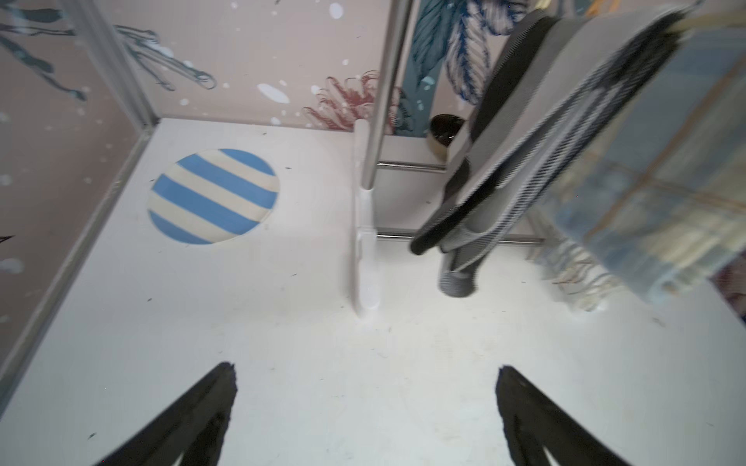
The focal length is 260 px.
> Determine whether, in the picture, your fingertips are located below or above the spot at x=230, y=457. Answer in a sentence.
The fingertips appear above the spot at x=230, y=457 in the picture.
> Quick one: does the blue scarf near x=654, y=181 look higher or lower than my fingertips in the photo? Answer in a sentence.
In the photo, the blue scarf near x=654, y=181 appears higher than the fingertips.
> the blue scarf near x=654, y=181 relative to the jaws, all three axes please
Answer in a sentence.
The move is 29.3 cm to the right, 0.6 cm up and 19.6 cm forward.
